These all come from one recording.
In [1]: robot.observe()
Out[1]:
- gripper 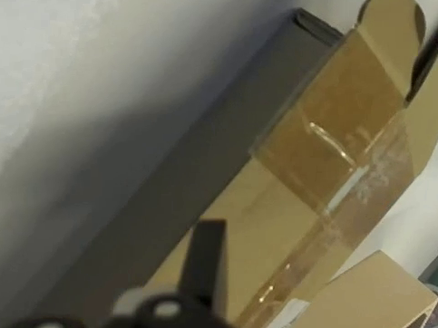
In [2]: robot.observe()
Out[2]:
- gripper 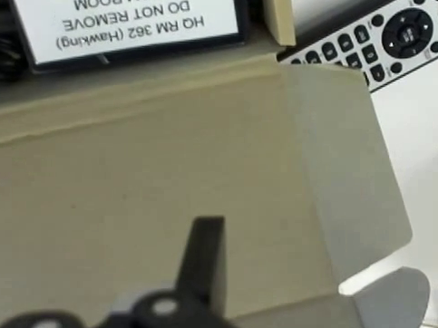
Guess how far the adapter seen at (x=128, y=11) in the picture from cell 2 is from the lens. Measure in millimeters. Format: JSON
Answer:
{"answer_mm": 322}
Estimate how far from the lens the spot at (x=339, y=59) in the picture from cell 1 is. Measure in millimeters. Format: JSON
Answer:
{"answer_mm": 216}
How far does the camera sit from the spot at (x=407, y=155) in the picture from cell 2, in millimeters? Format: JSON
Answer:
{"answer_mm": 446}
